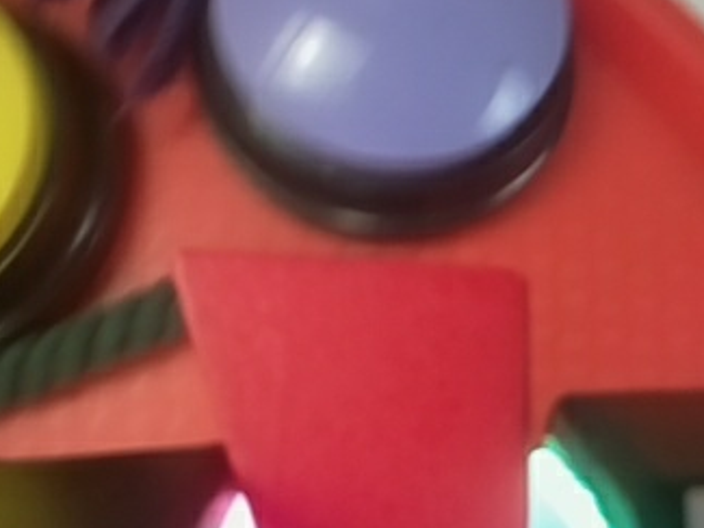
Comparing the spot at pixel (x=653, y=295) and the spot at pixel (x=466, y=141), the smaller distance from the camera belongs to the spot at pixel (x=466, y=141).
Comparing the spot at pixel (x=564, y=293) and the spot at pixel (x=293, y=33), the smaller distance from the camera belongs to the spot at pixel (x=293, y=33).
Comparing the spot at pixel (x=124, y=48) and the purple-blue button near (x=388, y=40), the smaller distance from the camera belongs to the purple-blue button near (x=388, y=40).
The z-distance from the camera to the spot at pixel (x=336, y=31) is 0.133 m.
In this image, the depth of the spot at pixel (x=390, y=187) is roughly 0.140 m.
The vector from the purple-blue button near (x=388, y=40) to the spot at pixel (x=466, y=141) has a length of 0.024 m.
